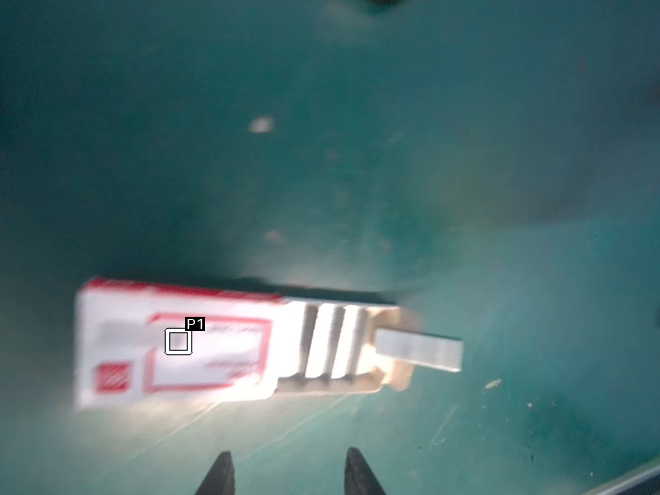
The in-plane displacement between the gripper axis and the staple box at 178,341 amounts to 39 mm to the left and 18 mm up.
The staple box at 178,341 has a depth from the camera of 111 mm.
